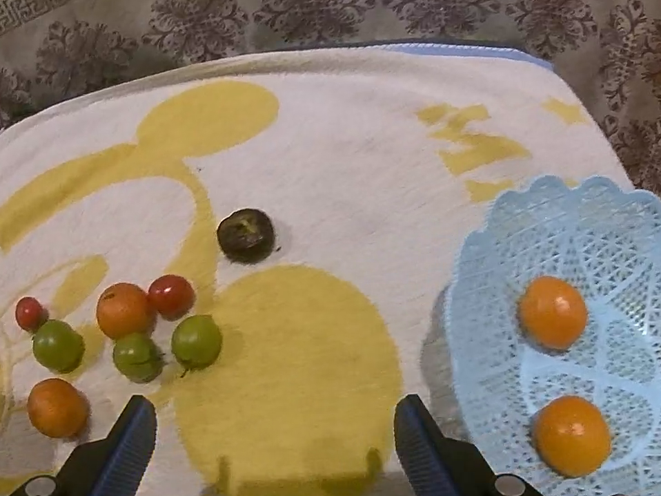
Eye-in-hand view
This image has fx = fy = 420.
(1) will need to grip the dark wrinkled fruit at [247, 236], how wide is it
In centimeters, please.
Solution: 3.8 cm
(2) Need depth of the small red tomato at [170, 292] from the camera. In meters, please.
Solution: 0.262 m
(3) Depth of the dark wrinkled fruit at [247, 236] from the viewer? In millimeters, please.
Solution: 273 mm
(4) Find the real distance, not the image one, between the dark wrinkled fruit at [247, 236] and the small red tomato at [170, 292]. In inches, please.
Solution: 2.4 in
